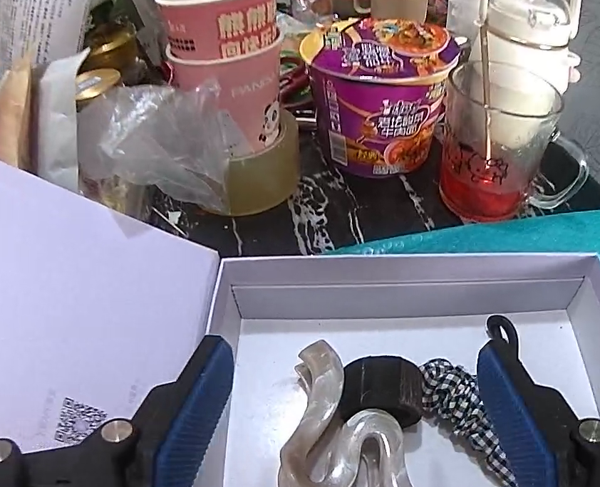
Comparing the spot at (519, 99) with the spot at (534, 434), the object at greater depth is the spot at (519, 99).
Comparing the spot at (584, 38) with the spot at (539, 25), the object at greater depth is the spot at (584, 38).
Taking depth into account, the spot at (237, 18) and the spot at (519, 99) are 21.1 cm apart.
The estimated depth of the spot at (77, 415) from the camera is 14.5 cm.
